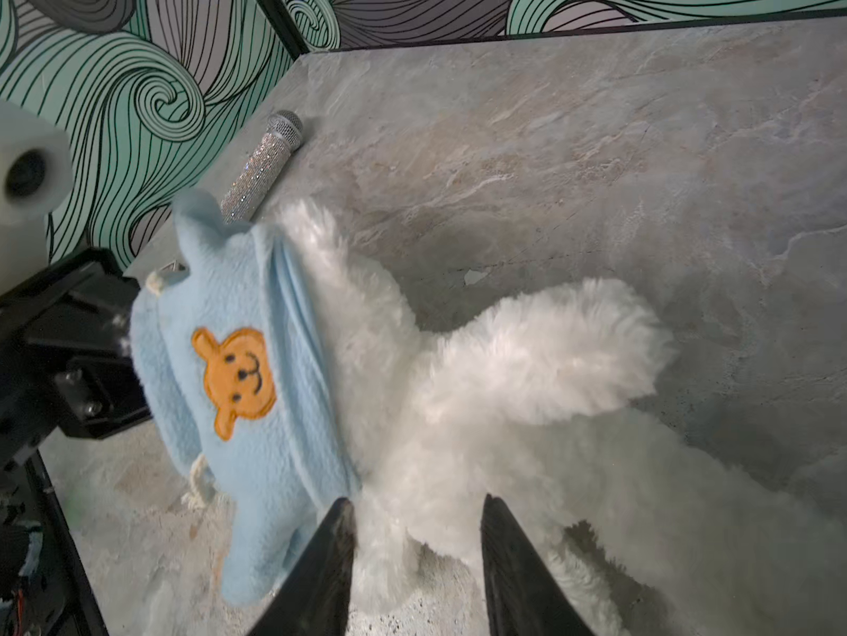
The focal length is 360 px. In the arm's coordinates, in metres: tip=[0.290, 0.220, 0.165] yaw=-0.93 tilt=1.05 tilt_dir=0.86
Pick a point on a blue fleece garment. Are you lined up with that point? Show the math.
Blue fleece garment: pixel (282, 469)
Where the gripper would land if lowered straight down: (467, 526)
Gap right in the picture: about -0.060 m
Gap up in the picture: about 0.017 m
Picture right, in the arm's axes = (cos(yaw), sin(yaw)) = (cos(-0.93), sin(-0.93)) = (0.598, -0.802)
Picture up, in the arm's axes = (-sin(yaw), cos(yaw)) = (0.802, 0.598)
Move = gap right * picture right + gap up * picture up = -0.060 * (0.598, -0.802) + 0.017 * (0.802, 0.598) = (-0.022, 0.058) m
New position = tip + move = (0.290, 0.220) + (-0.022, 0.058) = (0.268, 0.278) m
Distance to move = sqrt((-0.022)^2 + 0.058^2) = 0.062 m
Lined up (within 0.02 m)? 0.062 >= 0.02, so no
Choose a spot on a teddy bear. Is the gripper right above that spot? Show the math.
Teddy bear: pixel (494, 407)
Where the gripper would land if lowered straight down: (467, 526)
Gap right in the picture: about 0.020 m
Gap up in the picture: about 0.037 m
Picture right, in the arm's axes = (cos(yaw), sin(yaw)) = (cos(-0.93), sin(-0.93)) = (0.598, -0.802)
Picture up, in the arm's axes = (-sin(yaw), cos(yaw)) = (0.802, 0.598)
Move = gap right * picture right + gap up * picture up = 0.020 * (0.598, -0.802) + 0.037 * (0.802, 0.598) = (0.042, 0.006) m
New position = tip + move = (0.290, 0.220) + (0.042, 0.006) = (0.332, 0.226) m
Distance to move = sqrt(0.042^2 + 0.006^2) = 0.042 m
Lined up (within 0.02 m)? 0.042 >= 0.02, so no
